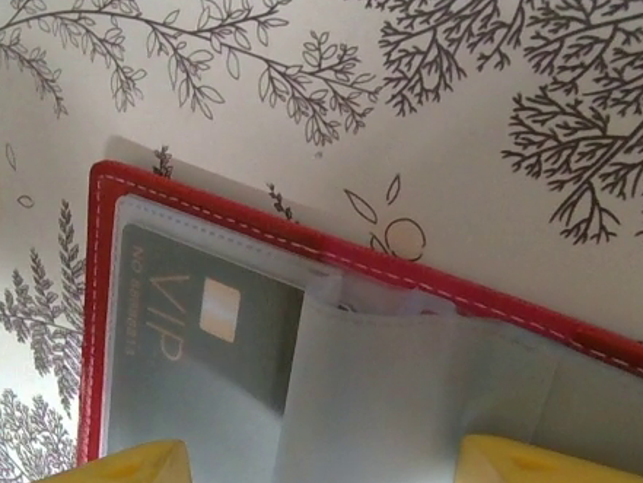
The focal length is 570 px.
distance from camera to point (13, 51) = 13.9 centimeters.
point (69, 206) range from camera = 13.9 centimeters.
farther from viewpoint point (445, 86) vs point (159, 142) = Point (159, 142).
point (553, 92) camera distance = 7.9 centimeters.
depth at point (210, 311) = 11.0 centimeters.
